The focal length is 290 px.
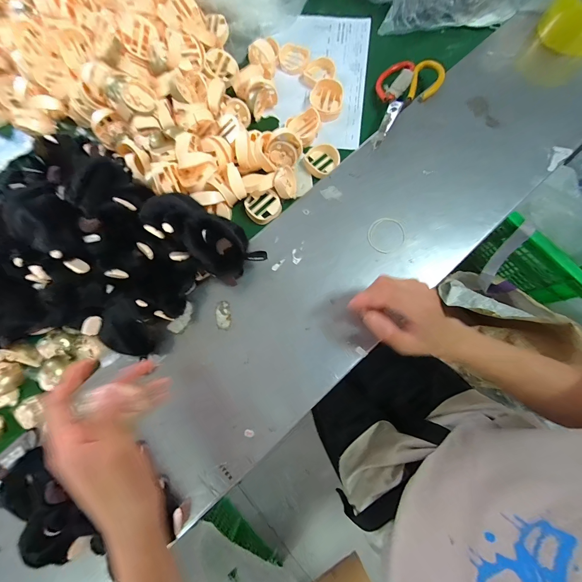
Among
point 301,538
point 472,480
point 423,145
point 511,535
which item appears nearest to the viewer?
point 511,535

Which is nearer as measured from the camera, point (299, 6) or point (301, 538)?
point (299, 6)

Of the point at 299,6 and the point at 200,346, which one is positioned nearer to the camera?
the point at 200,346

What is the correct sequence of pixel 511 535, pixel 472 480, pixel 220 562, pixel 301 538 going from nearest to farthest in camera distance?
pixel 511 535 → pixel 472 480 → pixel 220 562 → pixel 301 538

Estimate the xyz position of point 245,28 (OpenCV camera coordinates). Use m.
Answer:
(-0.085, -0.485, 0.531)

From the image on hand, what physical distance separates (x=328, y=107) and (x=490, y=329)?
589mm

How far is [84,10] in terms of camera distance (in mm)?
476

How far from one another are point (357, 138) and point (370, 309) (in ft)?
1.113

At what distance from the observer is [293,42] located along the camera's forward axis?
553 mm

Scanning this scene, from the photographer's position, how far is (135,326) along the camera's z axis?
14.63 inches

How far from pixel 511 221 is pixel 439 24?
1.347ft

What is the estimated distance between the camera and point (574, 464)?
0.923 ft

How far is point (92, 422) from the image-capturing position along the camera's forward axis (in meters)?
0.246

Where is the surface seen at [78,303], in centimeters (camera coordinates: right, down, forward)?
(-28.1, 1.6, 37.9)

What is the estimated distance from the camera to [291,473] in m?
0.981

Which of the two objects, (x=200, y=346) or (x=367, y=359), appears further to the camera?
(x=367, y=359)

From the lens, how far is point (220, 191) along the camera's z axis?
1.420 ft

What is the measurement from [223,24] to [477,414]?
0.791m

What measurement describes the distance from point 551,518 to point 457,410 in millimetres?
206

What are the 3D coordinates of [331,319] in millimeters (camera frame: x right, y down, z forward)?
(59, 41, 413)

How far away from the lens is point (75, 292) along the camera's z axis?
375 mm

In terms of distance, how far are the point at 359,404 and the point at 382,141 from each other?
443 mm

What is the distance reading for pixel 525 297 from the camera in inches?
25.84
